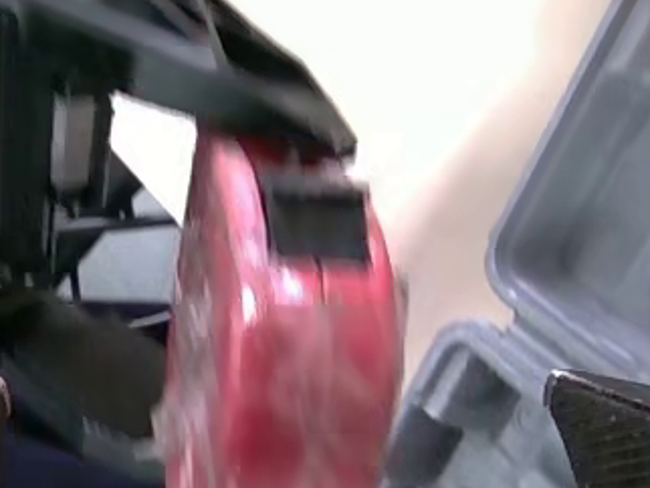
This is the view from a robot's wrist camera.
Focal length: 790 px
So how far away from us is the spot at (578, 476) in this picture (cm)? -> Around 9.5 cm.
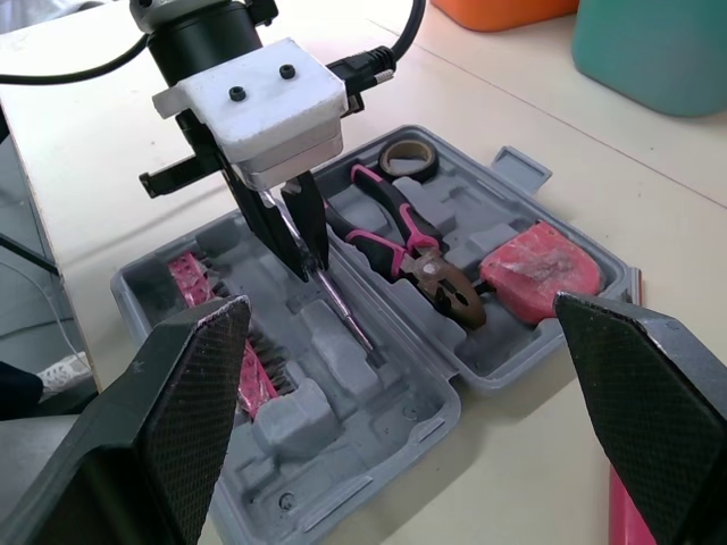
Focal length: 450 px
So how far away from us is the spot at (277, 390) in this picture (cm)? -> Around 22.7 cm.
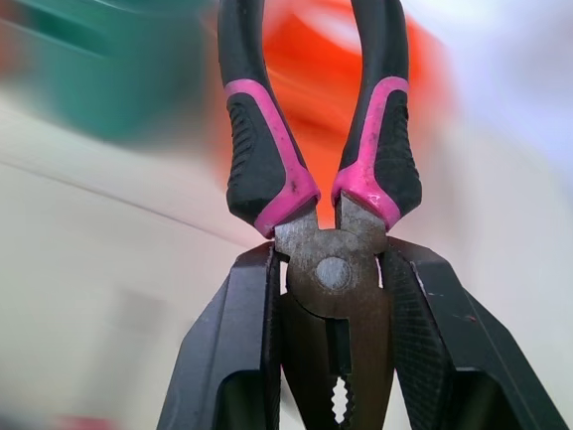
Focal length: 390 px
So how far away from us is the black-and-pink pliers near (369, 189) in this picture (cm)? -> Around 8.4 cm.
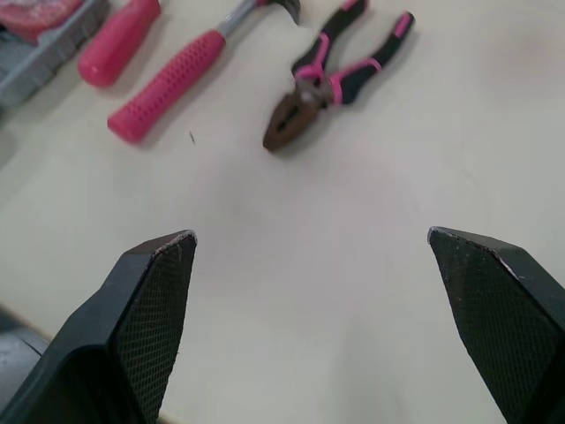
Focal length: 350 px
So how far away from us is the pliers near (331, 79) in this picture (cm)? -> Around 22.2 cm.
